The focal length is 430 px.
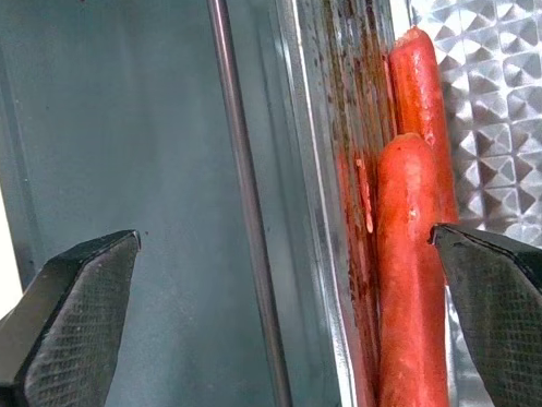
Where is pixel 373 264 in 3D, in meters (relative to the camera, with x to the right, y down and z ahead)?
(0.028, 0.017, 0.120)

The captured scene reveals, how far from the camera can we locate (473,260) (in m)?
0.085

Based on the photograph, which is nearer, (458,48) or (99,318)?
(99,318)

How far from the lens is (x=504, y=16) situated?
0.652ft

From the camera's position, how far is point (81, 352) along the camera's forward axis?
2.71 inches

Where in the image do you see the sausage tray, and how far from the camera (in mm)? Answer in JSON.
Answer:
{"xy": [507, 83], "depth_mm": 201}

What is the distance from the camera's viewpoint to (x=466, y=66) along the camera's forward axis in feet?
0.690

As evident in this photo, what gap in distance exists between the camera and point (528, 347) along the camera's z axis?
68 millimetres

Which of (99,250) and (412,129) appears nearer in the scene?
(99,250)

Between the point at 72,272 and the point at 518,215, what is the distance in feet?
0.661

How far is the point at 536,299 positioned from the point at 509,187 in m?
0.158

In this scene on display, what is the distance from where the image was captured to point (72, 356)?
0.216ft

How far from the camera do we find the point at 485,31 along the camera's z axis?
0.204 m

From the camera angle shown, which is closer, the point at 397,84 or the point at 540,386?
the point at 540,386

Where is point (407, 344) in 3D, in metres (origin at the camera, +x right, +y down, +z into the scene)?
(0.035, 0.036, 0.110)

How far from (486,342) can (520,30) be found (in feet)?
0.565

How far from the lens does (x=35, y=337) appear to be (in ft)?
0.194
